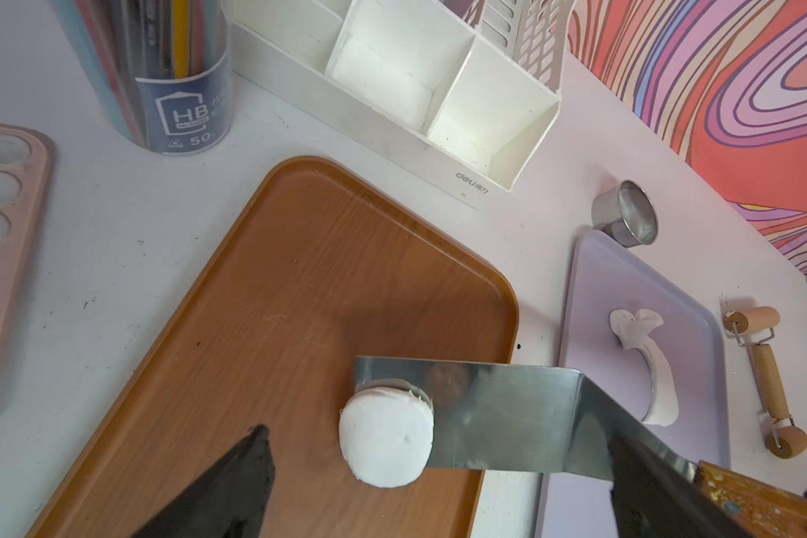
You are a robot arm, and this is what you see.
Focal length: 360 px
**How far into the scene is the lilac tray near (614, 283), counting from the camera?
(1) 40.0cm (2) 19.4cm**
(1)

**how wide would u say the round white dumpling wrapper near (386, 440) is
(1) 11.8cm (2) 2.6cm (3) 5.5cm (4) 25.2cm**
(3)

**Edge to edge, how wide is the small steel cup near (625, 212)?
(1) 10.7cm (2) 4.1cm (3) 17.4cm (4) 6.6cm**
(4)

**I need the actual distance from the round white dumpling wrapper near (386, 440) to the small steel cup near (625, 212), not the on-screen one.
(1) 33.3cm (2) 20.9cm (3) 53.2cm (4) 13.1cm**
(1)

**Which is more close to camera, the dough near (662, 386) or the brown tray near (282, 283)?
(1) the brown tray (2) the dough**
(1)

